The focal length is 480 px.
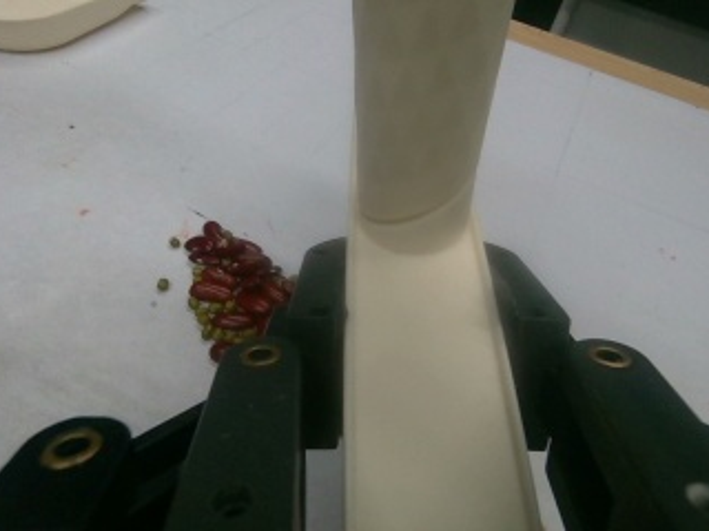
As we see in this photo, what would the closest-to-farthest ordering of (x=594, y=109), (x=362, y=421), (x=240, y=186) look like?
(x=362, y=421)
(x=240, y=186)
(x=594, y=109)

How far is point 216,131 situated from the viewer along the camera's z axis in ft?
0.830

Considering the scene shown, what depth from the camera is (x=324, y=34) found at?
341mm

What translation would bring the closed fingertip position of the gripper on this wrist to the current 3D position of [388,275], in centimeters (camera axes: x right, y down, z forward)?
(-0.5, -0.5, -1.9)

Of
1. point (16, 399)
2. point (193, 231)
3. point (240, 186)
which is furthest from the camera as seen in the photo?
point (240, 186)

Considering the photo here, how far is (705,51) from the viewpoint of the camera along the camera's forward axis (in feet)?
4.382

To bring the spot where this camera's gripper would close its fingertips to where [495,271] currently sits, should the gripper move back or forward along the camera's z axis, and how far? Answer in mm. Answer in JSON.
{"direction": "back", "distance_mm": 18}

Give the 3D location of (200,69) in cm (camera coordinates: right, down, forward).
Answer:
(-9.2, -11.8, 29.0)

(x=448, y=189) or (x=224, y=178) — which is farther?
(x=224, y=178)

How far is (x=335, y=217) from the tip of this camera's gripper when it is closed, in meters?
0.116

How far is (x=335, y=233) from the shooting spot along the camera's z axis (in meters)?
0.216

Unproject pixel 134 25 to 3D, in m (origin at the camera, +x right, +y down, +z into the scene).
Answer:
(-0.143, -0.156, 0.314)

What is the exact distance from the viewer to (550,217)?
9.60 inches

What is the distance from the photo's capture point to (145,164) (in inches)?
9.04

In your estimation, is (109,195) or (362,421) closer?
(362,421)

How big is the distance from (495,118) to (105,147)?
0.221m

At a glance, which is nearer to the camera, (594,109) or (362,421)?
(362,421)

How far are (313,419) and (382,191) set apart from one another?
4.3cm

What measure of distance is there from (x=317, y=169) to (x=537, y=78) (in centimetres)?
19.8

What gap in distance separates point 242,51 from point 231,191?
0.135m

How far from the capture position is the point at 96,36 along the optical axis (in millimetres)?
298

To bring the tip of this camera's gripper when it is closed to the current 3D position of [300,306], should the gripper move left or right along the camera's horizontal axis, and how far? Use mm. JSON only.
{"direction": "left", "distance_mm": 21}

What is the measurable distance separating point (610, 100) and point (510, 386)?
0.331 meters

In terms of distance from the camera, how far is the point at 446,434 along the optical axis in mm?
73

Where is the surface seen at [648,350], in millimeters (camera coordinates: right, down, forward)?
(122, 36, 196)

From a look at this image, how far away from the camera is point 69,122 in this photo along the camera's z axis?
9.58 inches
